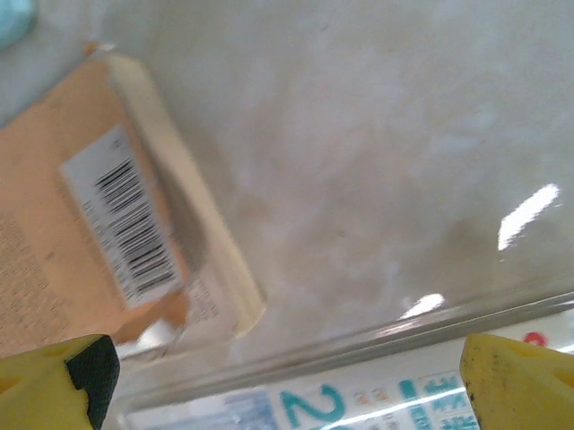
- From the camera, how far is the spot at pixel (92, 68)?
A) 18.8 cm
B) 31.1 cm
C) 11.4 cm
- C) 11.4 cm
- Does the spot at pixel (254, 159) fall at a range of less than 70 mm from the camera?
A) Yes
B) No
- B) No
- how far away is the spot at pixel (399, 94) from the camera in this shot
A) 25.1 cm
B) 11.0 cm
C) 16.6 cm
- B) 11.0 cm
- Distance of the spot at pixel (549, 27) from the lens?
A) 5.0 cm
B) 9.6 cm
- B) 9.6 cm
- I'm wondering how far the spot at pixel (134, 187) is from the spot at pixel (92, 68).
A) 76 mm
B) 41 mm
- B) 41 mm
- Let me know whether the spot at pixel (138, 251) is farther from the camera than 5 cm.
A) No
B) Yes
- B) Yes
